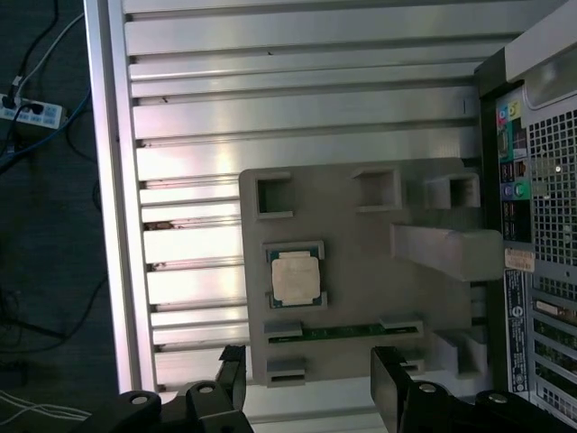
What's the distance to the cpu at (296, 275) from the camera position?
Roughly 12.8 inches.

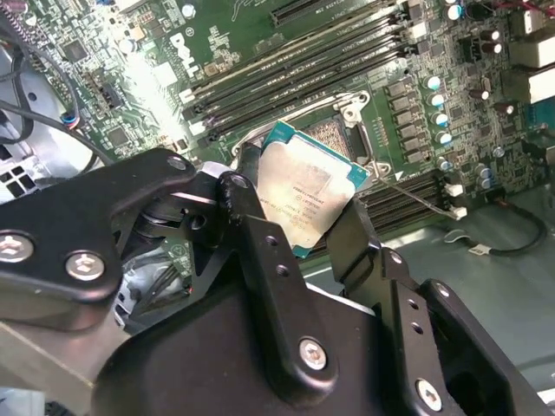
What's the distance to pixel (119, 355) from the camera position?
Roughly 2.2 inches.

